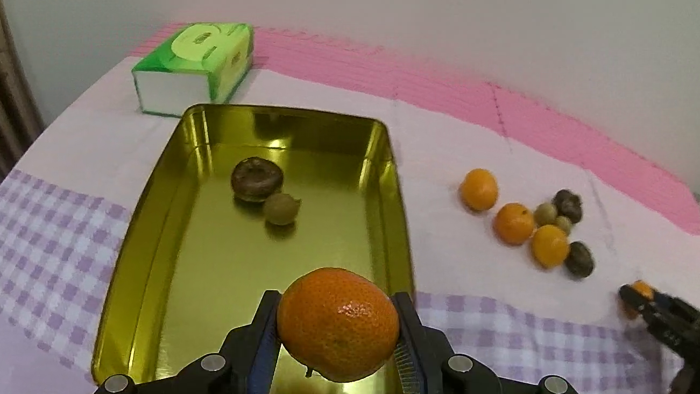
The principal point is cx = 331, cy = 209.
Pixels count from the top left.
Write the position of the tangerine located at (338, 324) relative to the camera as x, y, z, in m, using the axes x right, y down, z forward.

(0.001, 0.031, 0.091)

